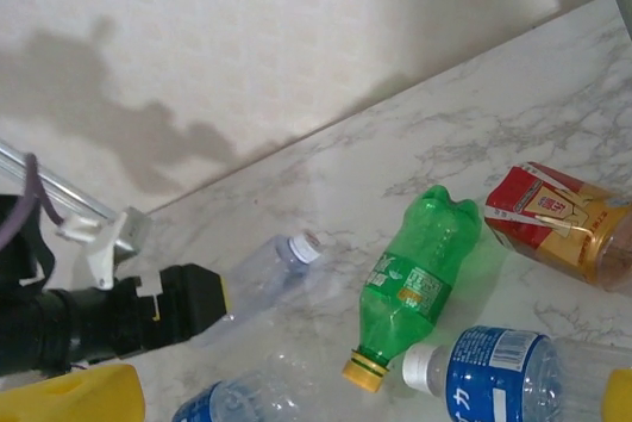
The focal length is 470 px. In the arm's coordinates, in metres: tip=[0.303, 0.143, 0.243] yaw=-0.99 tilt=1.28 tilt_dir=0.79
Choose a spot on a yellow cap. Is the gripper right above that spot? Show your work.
Yellow cap: pixel (365, 373)
Where the gripper would land: below the image
Gap right in the image ≈ -0.132 m
Gap up in the image ≈ 0.113 m
Image right, in the arm's axes = (cos(yaw), sin(yaw)) = (cos(-0.99), sin(-0.99)) = (0.549, -0.836)
Image up, in the arm's axes = (-sin(yaw), cos(yaw)) = (0.836, 0.549)
Move = gap right × image right + gap up × image up = -0.132 × (0.549, -0.836) + 0.113 × (0.836, 0.549) = (0.022, 0.172) m
New position = tip + move = (0.303, 0.143) + (0.022, 0.172) = (0.325, 0.315) m
Length of the move = √(0.022² + 0.172²) = 0.173 m
Lined up (within 0.02 m)? 0.173 ≥ 0.02, so no
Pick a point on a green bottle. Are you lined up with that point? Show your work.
Green bottle: pixel (408, 285)
Where the gripper would land: below the image
Gap right in the image ≈ -0.084 m
Gap up in the image ≈ 0.159 m
Image right, in the arm's axes = (cos(yaw), sin(yaw)) = (cos(-0.99), sin(-0.99)) = (0.549, -0.836)
Image up, in the arm's axes = (-sin(yaw), cos(yaw)) = (0.836, 0.549)
Move = gap right × image right + gap up × image up = -0.084 × (0.549, -0.836) + 0.159 × (0.836, 0.549) = (0.087, 0.158) m
New position = tip + move = (0.303, 0.143) + (0.087, 0.158) = (0.390, 0.301) m
Length of the move = √(0.087² + 0.158²) = 0.180 m
Lined up (within 0.02 m)? 0.180 ≥ 0.02, so no
